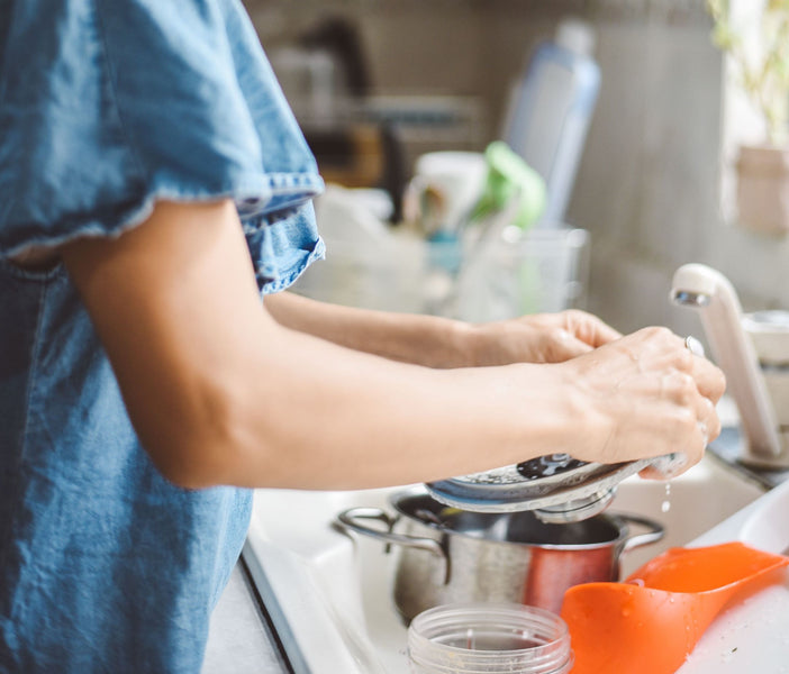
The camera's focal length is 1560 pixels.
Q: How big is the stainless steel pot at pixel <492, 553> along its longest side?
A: 25.0 cm
